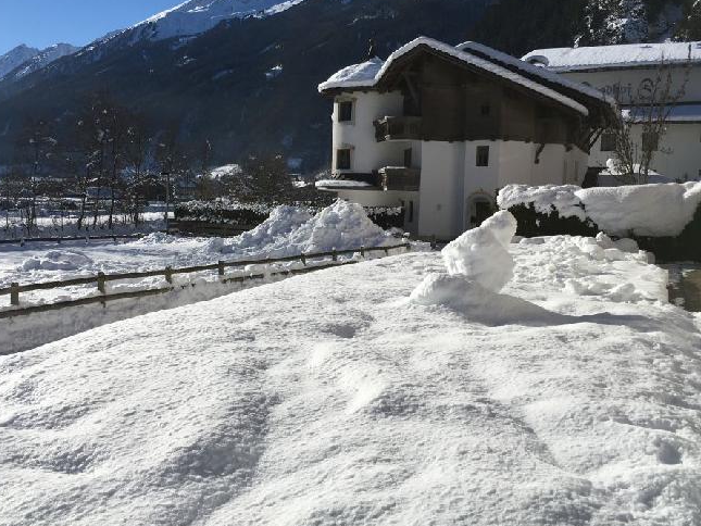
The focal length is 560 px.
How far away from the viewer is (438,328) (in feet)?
24.5

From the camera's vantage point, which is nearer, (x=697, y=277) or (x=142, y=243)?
(x=697, y=277)

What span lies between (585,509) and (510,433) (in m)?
1.05

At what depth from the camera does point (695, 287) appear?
36.8 ft

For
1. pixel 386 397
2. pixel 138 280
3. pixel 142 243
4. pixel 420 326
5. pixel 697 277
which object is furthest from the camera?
pixel 142 243

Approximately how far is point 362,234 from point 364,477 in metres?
20.5

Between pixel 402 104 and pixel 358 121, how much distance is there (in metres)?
2.80

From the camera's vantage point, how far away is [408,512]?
3.49 m

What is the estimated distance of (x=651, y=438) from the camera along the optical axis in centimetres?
433

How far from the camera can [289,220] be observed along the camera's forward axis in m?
26.3

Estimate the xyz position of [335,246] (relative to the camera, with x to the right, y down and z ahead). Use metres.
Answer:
(-0.66, -0.73, 23.40)

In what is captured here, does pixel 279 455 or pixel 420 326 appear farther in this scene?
pixel 420 326

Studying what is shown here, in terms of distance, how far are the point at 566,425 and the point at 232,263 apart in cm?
1356

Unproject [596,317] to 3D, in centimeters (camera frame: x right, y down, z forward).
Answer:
(337, 74, 793)

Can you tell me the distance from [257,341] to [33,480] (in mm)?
3247

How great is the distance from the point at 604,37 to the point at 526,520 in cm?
8399

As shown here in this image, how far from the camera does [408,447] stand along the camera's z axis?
14.2 feet

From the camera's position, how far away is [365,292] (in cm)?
1012

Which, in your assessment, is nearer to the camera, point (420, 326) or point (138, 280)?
point (420, 326)

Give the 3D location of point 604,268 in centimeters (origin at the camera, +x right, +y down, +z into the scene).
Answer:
(567, 11, 1284)

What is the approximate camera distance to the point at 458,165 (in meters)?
29.1

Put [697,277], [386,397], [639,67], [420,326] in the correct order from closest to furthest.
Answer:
1. [386,397]
2. [420,326]
3. [697,277]
4. [639,67]

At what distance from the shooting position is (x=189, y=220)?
35533 millimetres
